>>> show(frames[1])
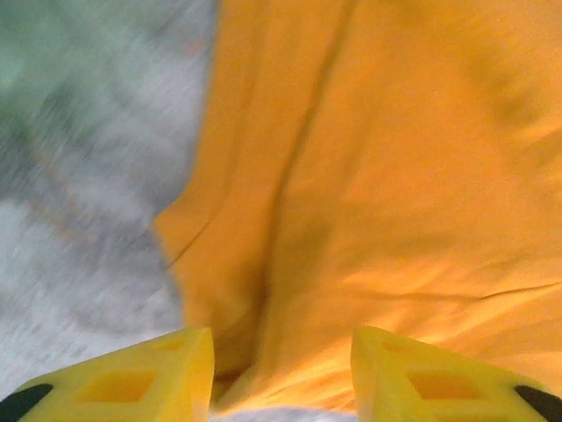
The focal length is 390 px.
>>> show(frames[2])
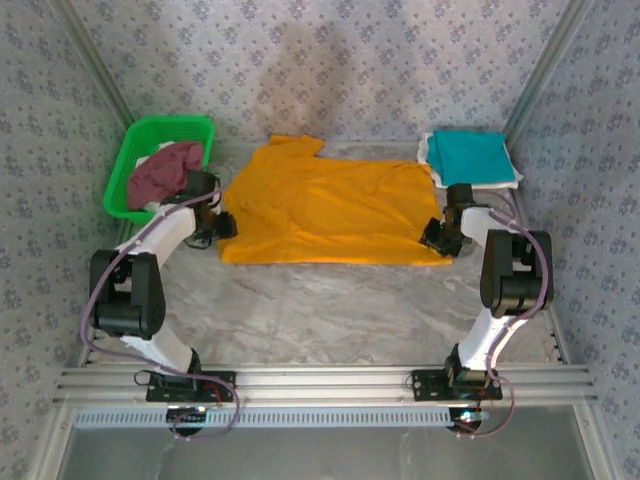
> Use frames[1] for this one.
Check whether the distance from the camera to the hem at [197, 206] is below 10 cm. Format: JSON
{"estimate": false}
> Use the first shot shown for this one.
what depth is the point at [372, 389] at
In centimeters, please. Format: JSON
{"estimate_cm": 7.4}
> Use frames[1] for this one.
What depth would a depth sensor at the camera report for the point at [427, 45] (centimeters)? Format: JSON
{"estimate_cm": 15.5}
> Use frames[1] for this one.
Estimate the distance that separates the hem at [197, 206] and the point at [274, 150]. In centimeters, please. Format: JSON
{"estimate_cm": 3.7}
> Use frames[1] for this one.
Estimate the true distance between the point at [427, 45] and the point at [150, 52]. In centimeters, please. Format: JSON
{"estimate_cm": 10.9}
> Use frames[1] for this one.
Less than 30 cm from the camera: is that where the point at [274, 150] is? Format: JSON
{"estimate": true}
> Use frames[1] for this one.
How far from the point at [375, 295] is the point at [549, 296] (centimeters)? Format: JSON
{"estimate_cm": 8.4}
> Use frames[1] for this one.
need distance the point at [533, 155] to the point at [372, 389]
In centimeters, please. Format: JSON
{"estimate_cm": 14.6}
